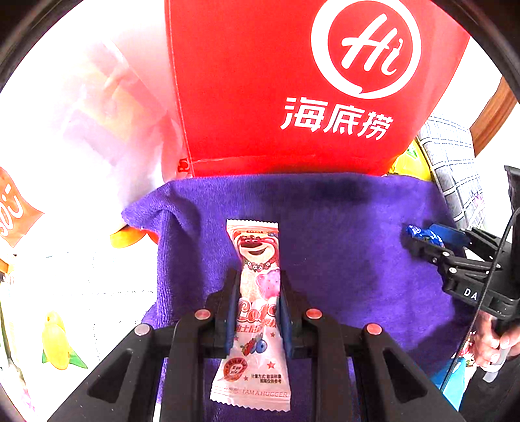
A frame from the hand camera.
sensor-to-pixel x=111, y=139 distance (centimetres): 9.2
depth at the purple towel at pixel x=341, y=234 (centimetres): 17.3
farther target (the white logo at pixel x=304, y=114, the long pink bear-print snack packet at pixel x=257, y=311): white logo
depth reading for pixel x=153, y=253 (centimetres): 15.1
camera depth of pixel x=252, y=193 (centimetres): 15.7
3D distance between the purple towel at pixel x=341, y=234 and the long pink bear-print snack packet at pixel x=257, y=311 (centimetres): 11.9
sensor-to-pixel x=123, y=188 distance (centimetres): 12.1
